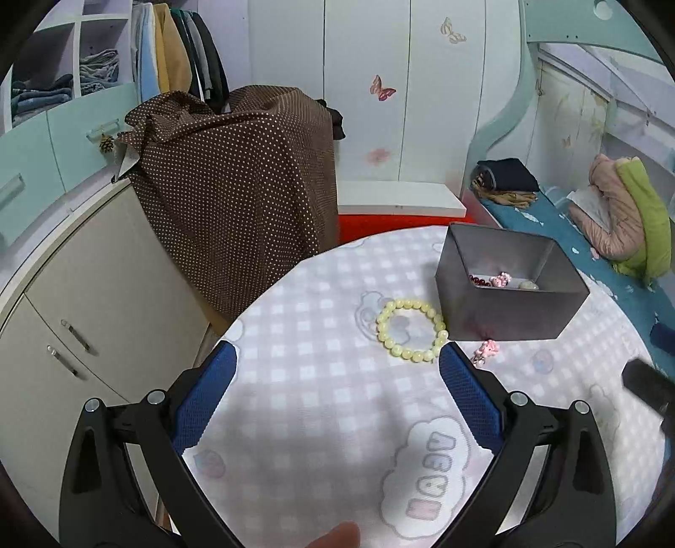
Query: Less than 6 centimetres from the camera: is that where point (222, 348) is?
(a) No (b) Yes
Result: a
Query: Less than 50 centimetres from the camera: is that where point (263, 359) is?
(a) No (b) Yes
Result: b
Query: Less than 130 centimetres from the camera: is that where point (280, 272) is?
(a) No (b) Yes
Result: b
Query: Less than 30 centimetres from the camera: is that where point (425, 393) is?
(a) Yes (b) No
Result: a
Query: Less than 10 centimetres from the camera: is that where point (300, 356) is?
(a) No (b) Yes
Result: a
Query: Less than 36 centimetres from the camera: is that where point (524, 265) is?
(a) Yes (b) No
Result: a
